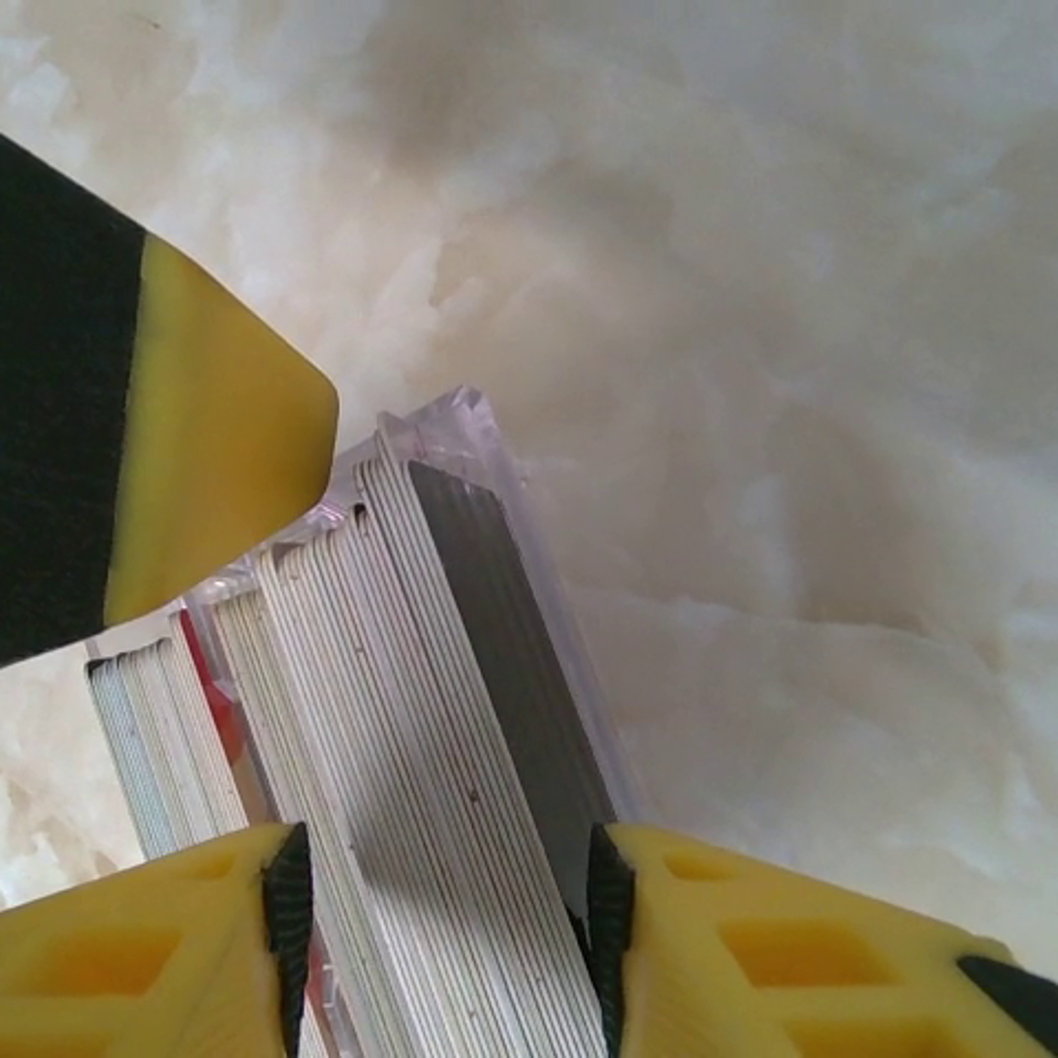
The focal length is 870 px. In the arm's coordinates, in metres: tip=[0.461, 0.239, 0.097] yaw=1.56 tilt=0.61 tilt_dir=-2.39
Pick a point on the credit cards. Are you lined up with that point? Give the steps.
Credit cards: pixel (446, 662)
Where the gripper would land if lowered vertically: (505, 820)
Gap right in the picture ~ -0.007 m
Gap up in the picture ~ 0.019 m
Picture right, in the arm's axes = (cos(yaw), sin(yaw)) = (cos(1.56), sin(1.56)) = (0.011, 1.000)
Picture up, in the arm's axes = (-sin(yaw), cos(yaw)) = (-1.000, 0.011)
Move = gap right * picture right + gap up * picture up = -0.007 * (0.011, 1.000) + 0.019 * (-1.000, 0.011) = (-0.019, -0.007) m
New position = tip + move = (0.461, 0.239) + (-0.019, -0.007) = (0.442, 0.232) m
Length of the move = sqrt((-0.019)**2 + (-0.007)**2) = 0.02025 m
Lined up (within 0.02 m)? 0.02025 >= 0.02, so no
